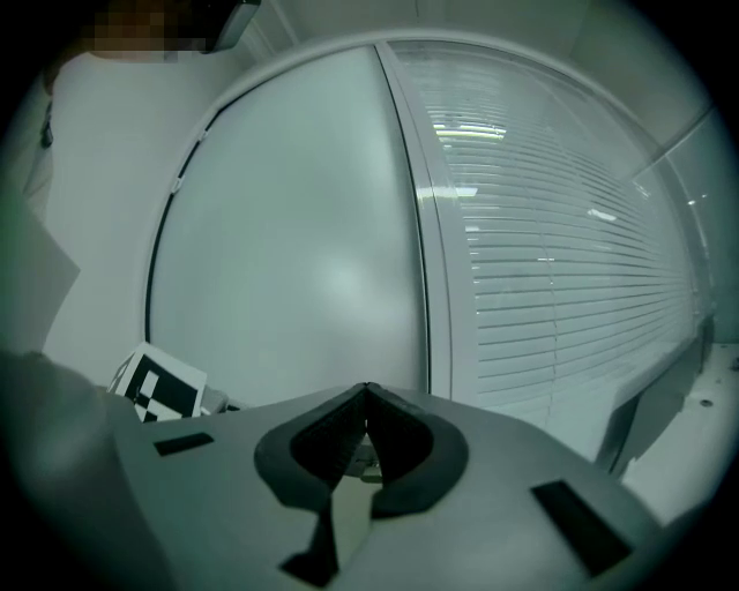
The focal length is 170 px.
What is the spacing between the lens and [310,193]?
0.278m

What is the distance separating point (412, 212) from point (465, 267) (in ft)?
0.379

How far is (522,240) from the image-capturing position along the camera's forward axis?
0.651 ft

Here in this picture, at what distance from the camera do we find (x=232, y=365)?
0.905 feet

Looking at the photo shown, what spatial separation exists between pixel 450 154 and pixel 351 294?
0.928 ft

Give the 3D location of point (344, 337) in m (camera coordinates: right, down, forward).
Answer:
(-0.035, 0.059, 0.244)

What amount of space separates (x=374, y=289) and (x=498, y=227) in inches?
7.86

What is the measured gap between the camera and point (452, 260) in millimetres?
192

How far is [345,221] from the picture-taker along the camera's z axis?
0.259 metres

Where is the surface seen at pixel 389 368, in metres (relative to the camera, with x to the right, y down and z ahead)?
(0.028, 0.100, 0.229)

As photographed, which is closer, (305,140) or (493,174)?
(493,174)

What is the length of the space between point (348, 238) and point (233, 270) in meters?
0.242

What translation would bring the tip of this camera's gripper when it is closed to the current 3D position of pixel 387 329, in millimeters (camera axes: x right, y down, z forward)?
(32, -8, 128)

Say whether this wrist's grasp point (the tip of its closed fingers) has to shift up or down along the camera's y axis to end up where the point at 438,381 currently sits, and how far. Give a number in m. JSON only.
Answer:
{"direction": "down", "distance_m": 0.044}

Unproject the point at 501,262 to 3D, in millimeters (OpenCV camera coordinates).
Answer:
(180, -46, 201)

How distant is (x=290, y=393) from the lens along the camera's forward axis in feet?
0.823

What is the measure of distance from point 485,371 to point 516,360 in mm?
52

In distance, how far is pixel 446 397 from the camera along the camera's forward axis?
0.571 feet

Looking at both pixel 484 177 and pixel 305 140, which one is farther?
pixel 305 140

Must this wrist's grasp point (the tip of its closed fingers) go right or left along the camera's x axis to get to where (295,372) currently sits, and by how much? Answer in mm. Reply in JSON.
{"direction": "left", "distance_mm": 110}

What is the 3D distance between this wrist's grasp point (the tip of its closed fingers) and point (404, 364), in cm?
13.7

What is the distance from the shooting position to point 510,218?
20.3cm

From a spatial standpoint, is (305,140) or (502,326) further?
(305,140)

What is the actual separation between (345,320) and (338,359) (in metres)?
0.059

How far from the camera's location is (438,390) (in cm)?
17.8
